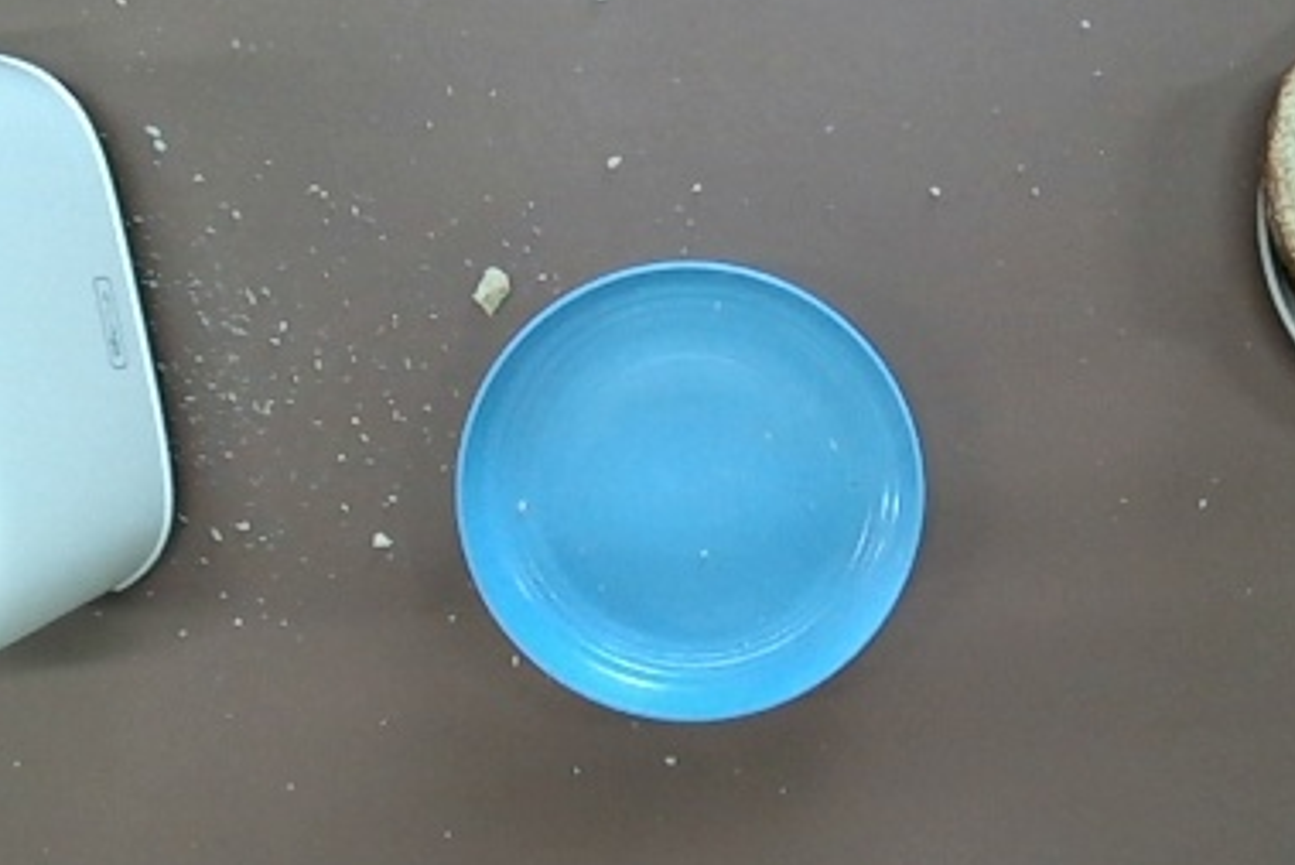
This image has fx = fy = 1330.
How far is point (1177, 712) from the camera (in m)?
0.599
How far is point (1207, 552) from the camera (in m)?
0.587
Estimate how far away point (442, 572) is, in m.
0.589
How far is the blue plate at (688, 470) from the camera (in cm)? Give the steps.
Actual size ~ 19.7 cm
Edge pixels: (459, 492), (924, 492)
Apparent size = 924 - 459 = 465 px
Distance = focal length * actual size / apparent size = 1330 * 19.7 / 465 = 56.3 cm
